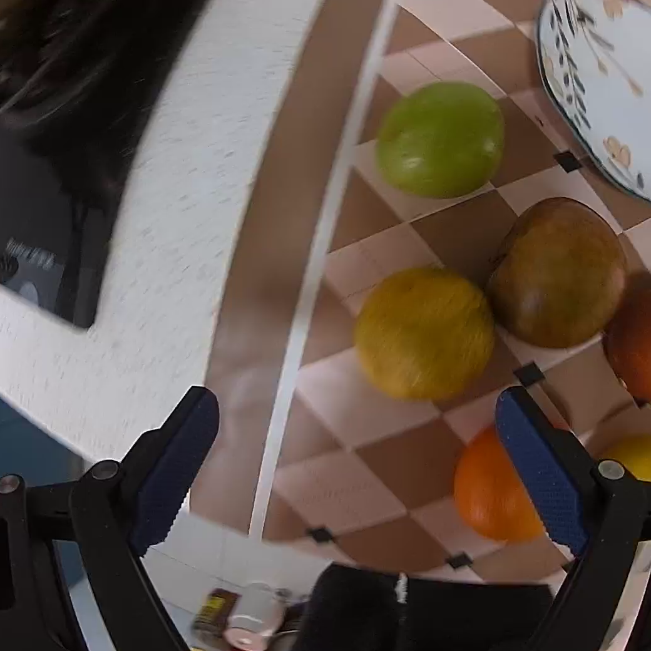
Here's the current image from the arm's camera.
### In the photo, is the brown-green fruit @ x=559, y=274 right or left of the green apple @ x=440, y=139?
Right.

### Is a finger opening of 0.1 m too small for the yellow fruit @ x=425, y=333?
No.

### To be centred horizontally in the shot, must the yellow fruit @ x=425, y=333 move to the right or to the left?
Left.

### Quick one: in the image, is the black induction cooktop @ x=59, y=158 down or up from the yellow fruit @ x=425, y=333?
Up.

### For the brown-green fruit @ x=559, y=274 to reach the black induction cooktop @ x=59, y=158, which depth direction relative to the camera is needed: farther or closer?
Farther.

